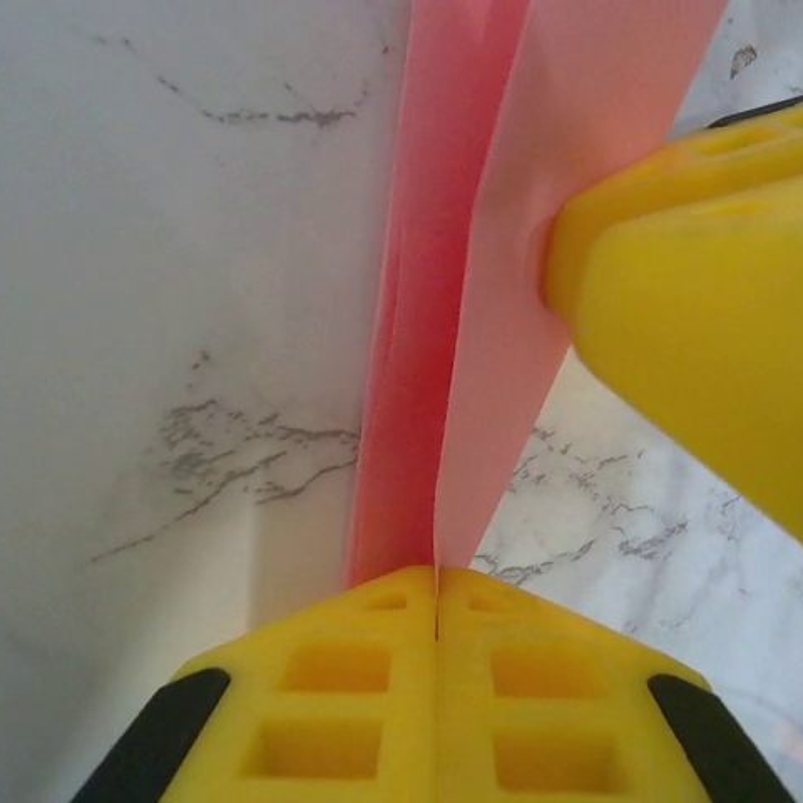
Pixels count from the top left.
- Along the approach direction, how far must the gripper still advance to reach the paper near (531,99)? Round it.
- ~4 centimetres
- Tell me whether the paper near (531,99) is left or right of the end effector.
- Right
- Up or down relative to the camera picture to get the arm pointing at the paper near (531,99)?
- Up
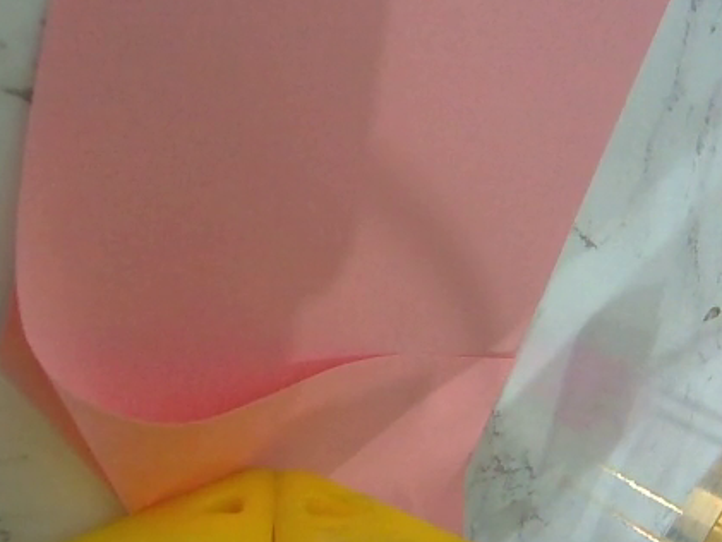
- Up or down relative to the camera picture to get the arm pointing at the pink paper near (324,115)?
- Up
